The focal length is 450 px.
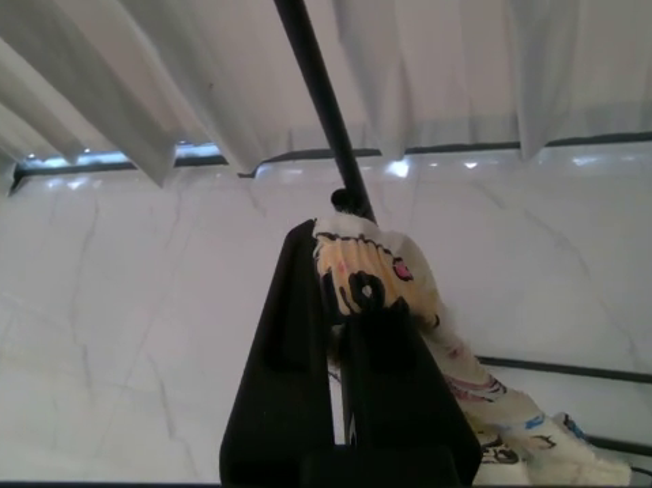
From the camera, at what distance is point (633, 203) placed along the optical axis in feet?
3.877

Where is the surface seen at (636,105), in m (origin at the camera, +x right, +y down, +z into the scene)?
(0.796, -0.359, 1.204)

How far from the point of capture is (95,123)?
53.98 inches

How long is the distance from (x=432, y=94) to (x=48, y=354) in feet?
5.062

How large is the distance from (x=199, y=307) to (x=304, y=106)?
73.3 cm

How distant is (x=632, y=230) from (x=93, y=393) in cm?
158.3

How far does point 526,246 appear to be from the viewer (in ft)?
3.944

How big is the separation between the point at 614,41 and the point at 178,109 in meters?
1.274

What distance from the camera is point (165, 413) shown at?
1.229 metres

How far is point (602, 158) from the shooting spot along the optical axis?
126.9 cm

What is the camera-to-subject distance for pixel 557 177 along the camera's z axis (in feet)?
4.201

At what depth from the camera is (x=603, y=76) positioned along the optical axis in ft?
3.824

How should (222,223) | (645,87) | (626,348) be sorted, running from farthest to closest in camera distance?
1. (222,223)
2. (645,87)
3. (626,348)

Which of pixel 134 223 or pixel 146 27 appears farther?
pixel 134 223

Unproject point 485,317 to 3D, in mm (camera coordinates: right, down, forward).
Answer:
(393, 183, 1131)

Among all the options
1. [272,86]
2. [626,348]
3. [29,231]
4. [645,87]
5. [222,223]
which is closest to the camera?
[626,348]

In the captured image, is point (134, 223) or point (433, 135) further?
point (134, 223)

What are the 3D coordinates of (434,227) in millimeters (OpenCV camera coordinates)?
(313, -47, 1313)

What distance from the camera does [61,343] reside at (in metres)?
1.481

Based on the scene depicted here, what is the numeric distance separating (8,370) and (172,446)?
0.798 meters

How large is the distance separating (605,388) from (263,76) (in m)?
1.192

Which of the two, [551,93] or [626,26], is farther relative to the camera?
[551,93]

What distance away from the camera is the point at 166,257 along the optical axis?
5.098ft
